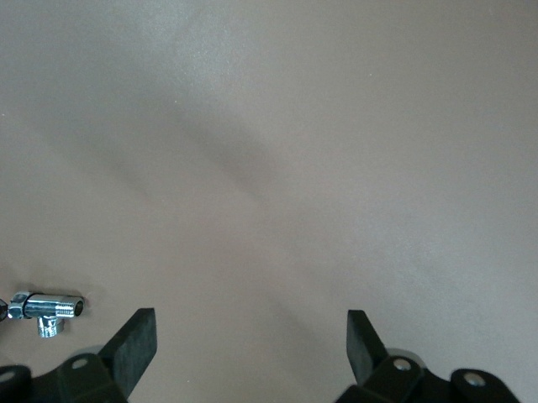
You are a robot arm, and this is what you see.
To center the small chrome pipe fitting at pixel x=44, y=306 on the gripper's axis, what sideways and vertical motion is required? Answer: It's 19.6 cm to the left and 4.1 cm down.
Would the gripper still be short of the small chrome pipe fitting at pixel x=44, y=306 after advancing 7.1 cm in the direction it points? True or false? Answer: True.
